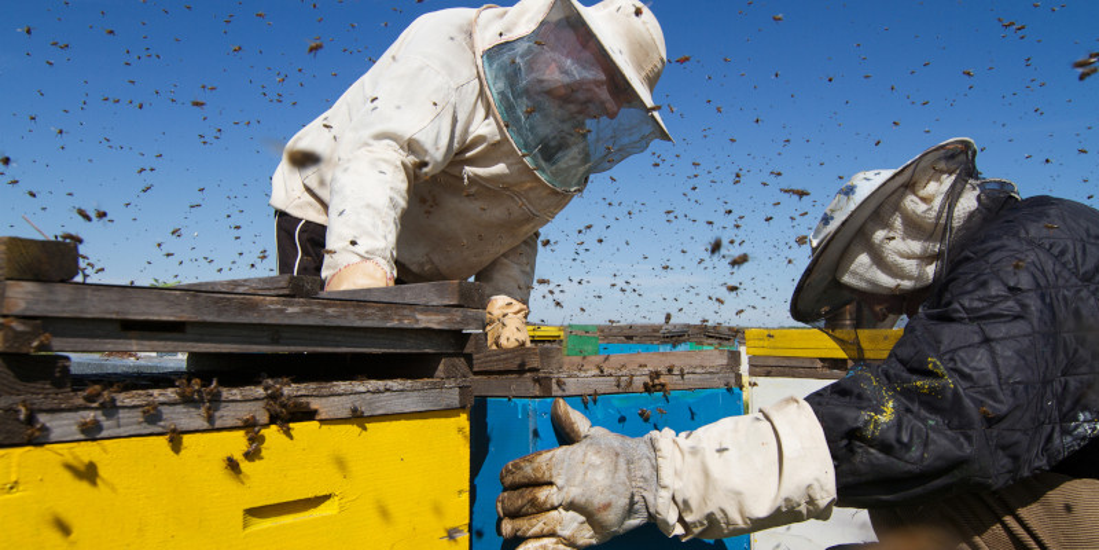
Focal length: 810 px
Which one is farther, camera-wise: the white bee hat at 884,230 or the yellow hive box at 822,343? Answer in a sentence. The yellow hive box is deeper.
How long is the wide-brim bee hat at 856,216 at its longest point? Answer in a sentence. It measures roughly 36 cm.
What's the real length of the white bee hat at 884,230, longest dimension? Answer in a sentence. I'd say 38 cm.
Depth estimate for the weathered wood plank at 243,336, please. Tell me briefly. Roughly 76 cm.
